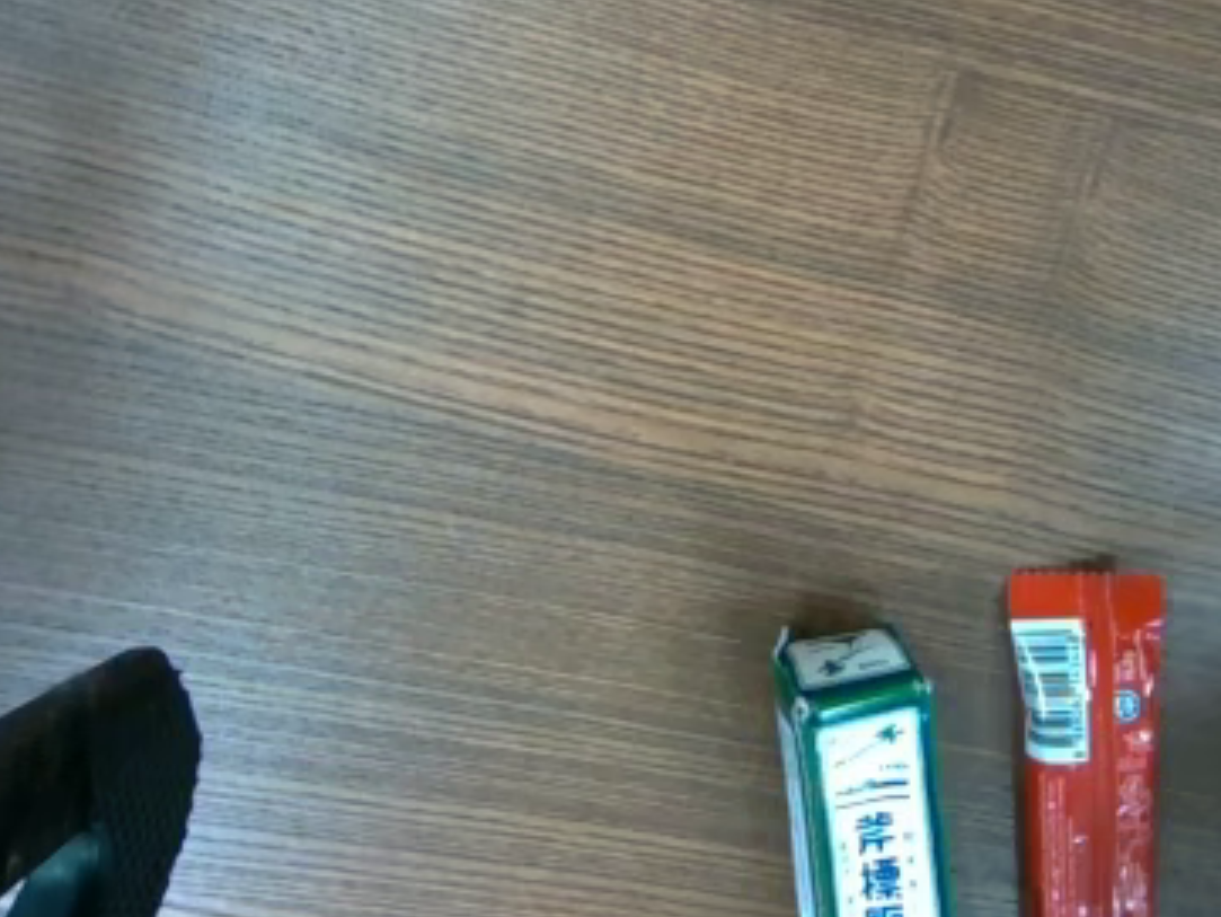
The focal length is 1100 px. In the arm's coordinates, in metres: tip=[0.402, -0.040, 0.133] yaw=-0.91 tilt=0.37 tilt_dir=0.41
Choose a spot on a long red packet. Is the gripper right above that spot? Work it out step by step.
Long red packet: pixel (1084, 610)
Where the gripper would land: (672, 411)
Error right in the image ≈ 0.093 m
Error up in the image ≈ -0.045 m
Image right, in the arm's axes = (cos(yaw), sin(yaw)) = (cos(-0.91), sin(-0.91)) = (0.614, -0.790)
Image up, in the arm's axes = (-sin(yaw), cos(yaw)) = (0.790, 0.614)
Move = error right · image right + error up · image up = 0.093 · (0.614, -0.790) + (-0.045) · (0.790, 0.614) = (0.022, -0.101) m
New position = tip + move = (0.402, -0.040) + (0.022, -0.101) = (0.424, -0.141) m
Length of the move = √(0.022² + (-0.101)²) = 0.103 m
Lined up (within 0.02 m)? 0.103 ≥ 0.02, so no
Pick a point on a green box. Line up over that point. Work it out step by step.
Green box: pixel (857, 702)
Where the gripper would land: (672, 411)
Error right in the image ≈ 0.037 m
Error up in the image ≈ -0.055 m
Image right, in the arm's axes = (cos(yaw), sin(yaw)) = (cos(-0.91), sin(-0.91)) = (0.614, -0.790)
Image up, in the arm's axes = (-sin(yaw), cos(yaw)) = (0.790, 0.614)
Move = error right · image right + error up · image up = 0.037 · (0.614, -0.790) + (-0.055) · (0.790, 0.614) = (-0.021, -0.063) m
New position = tip + move = (0.402, -0.040) + (-0.021, -0.063) = (0.381, -0.103) m
Length of the move = √((-0.021)² + (-0.063)²) = 0.066 m
Lined up to begin with (within 0.02 m)? 0.066 ≥ 0.02, so no
